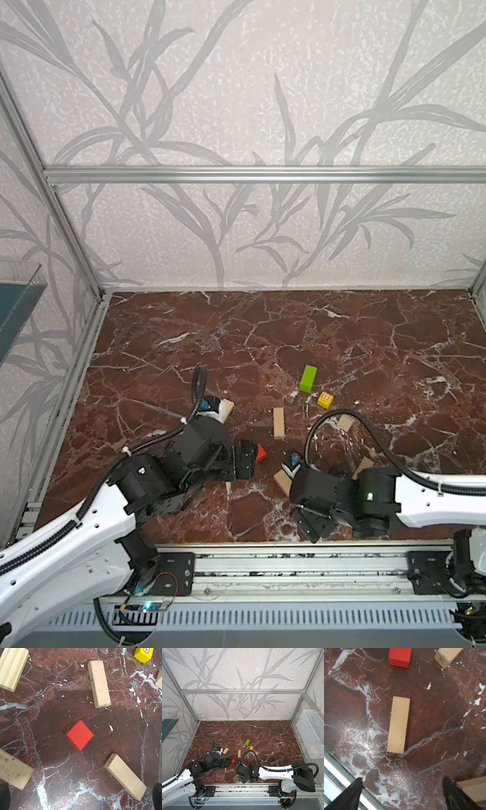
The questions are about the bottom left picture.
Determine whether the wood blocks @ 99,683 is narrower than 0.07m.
yes

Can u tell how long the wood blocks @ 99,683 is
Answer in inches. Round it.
3in

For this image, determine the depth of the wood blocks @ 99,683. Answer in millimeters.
238mm

